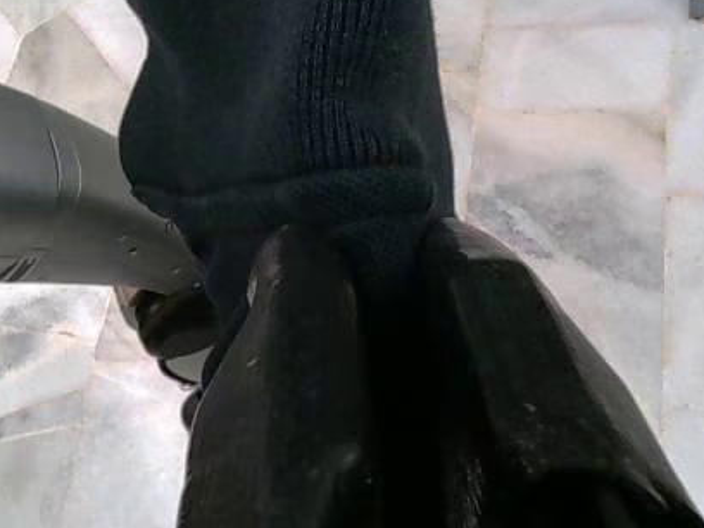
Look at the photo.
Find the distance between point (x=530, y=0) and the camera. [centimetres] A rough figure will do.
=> 101cm.
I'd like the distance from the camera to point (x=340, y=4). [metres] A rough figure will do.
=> 0.08m.
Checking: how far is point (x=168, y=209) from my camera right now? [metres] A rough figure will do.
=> 0.12m.
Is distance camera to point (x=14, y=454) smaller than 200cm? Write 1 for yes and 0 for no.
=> 1
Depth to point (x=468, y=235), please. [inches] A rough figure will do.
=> 3in.
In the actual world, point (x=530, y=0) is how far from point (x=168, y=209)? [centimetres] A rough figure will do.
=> 100cm.
